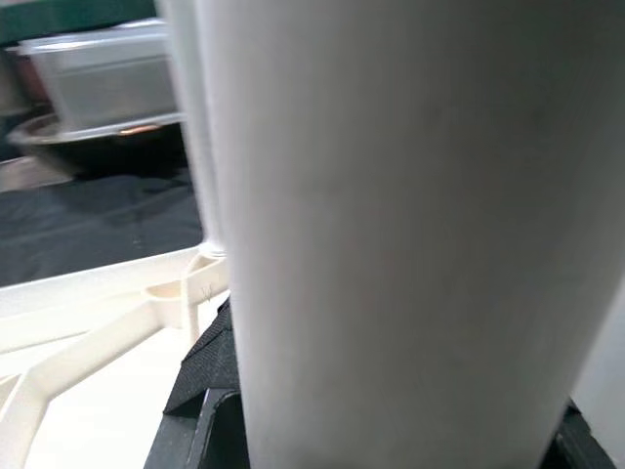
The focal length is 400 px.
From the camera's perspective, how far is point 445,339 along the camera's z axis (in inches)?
1.96

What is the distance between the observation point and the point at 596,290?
0.052m

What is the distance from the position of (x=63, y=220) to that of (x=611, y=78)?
477mm

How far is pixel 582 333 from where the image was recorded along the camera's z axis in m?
0.056

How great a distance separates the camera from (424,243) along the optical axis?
0.147ft

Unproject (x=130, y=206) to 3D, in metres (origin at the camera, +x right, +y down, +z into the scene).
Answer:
(-0.191, -0.026, 0.423)

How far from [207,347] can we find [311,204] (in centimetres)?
4.0

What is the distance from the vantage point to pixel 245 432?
0.064m

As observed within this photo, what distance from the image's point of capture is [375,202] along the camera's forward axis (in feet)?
0.144

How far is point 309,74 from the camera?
4.1cm

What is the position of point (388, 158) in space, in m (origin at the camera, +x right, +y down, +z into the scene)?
(0.008, -0.008, 0.042)

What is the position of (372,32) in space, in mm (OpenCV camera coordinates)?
(6, -19, 38)

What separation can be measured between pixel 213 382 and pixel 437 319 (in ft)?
0.124

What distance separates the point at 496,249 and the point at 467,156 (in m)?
0.012

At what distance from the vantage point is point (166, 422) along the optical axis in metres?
0.062

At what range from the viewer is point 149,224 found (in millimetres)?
383

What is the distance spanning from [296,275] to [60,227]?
1.437ft
